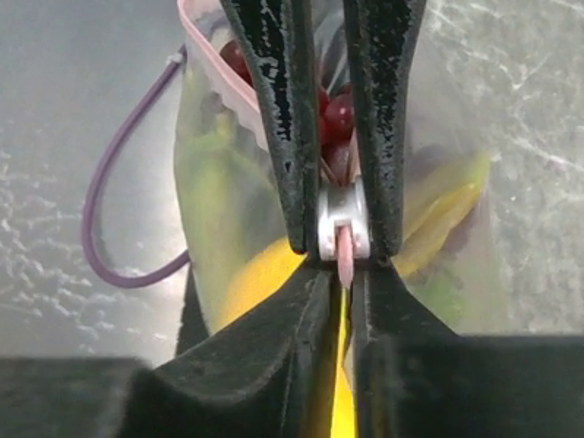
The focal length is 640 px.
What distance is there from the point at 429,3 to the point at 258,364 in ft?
1.627

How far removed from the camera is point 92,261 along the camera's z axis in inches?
19.26

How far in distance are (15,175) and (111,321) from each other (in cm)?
14.1

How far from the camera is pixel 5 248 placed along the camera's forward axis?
0.505 metres

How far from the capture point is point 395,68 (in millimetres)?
96

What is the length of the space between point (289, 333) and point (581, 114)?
462mm

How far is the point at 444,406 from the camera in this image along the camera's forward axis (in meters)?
0.032

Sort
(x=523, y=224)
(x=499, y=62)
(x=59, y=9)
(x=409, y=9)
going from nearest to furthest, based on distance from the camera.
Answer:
1. (x=409, y=9)
2. (x=523, y=224)
3. (x=499, y=62)
4. (x=59, y=9)

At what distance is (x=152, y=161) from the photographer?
19.93 inches

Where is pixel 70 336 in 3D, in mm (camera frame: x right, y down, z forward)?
(-156, 83, 484)

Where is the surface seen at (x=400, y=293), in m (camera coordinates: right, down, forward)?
(0.018, 0.012, 0.105)

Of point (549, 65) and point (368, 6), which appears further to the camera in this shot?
point (549, 65)

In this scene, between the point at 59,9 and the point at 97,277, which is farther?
the point at 59,9

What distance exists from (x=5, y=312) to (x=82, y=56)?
0.681 ft

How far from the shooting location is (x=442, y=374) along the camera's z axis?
34 millimetres

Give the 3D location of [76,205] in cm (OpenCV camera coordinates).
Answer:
(-16.1, -1.1, 50.6)

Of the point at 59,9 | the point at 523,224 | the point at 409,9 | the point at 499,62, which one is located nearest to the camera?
the point at 409,9

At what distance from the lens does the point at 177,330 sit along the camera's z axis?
474mm

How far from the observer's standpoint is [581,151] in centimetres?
47.2

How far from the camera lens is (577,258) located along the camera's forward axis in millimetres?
454

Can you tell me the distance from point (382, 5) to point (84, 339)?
441 mm

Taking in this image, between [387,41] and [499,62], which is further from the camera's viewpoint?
[499,62]

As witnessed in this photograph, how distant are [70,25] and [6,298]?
224 mm
